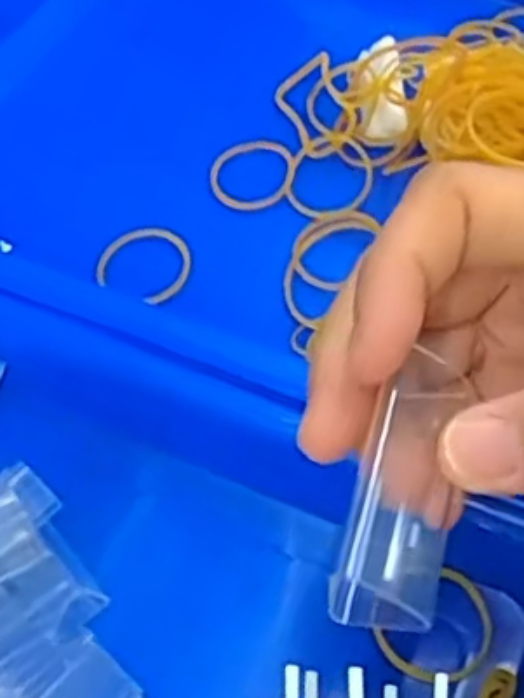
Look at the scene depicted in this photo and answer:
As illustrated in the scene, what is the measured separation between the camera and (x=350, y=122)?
37.1cm

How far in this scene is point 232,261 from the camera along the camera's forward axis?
1.155ft

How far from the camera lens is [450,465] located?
184mm

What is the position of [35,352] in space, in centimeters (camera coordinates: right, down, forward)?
(-7.0, 0.1, 31.3)

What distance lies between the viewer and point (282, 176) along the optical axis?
366 mm

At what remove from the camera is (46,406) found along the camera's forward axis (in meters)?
0.320

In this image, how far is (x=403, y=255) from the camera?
0.189 metres

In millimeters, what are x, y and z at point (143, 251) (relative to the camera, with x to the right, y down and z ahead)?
(-41, -34, 353)

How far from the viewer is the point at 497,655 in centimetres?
26.1

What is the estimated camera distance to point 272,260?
351mm

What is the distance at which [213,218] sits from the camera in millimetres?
364

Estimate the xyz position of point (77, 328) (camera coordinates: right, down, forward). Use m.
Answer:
(-0.056, -0.006, 0.309)
